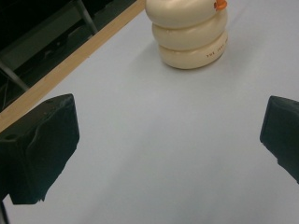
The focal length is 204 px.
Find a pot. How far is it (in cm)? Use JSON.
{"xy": [188, 35], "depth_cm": 24.7}
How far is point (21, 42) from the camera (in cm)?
142.0
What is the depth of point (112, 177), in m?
0.221
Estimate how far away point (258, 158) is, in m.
0.191
